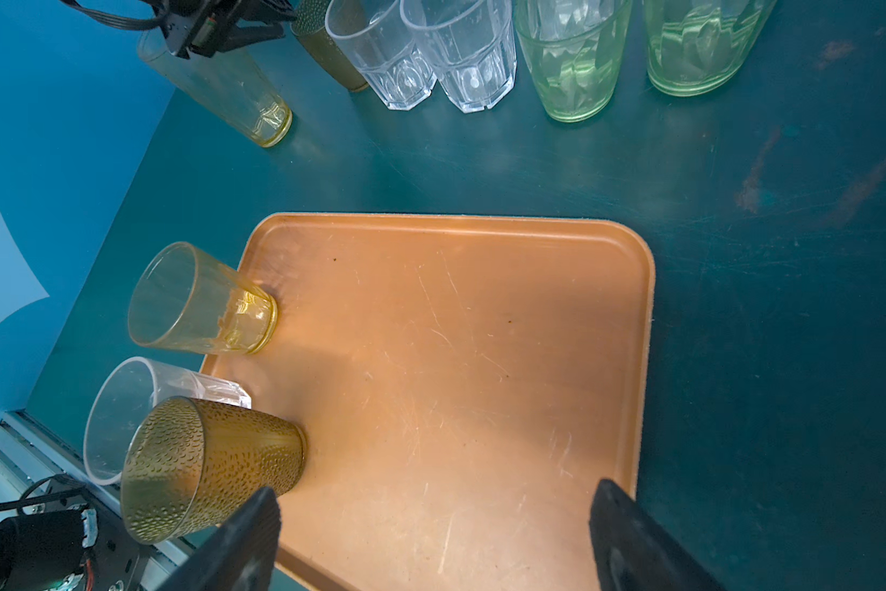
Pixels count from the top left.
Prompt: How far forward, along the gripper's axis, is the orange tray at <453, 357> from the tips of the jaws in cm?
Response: 15.9 cm

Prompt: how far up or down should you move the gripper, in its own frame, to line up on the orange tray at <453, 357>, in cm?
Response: Down 7.1 cm

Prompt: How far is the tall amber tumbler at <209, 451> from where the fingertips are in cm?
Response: 17.4 cm

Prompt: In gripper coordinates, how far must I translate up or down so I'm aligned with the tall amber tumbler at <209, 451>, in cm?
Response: Down 8.3 cm

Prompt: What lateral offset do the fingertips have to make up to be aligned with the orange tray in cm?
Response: Right 2.4 cm

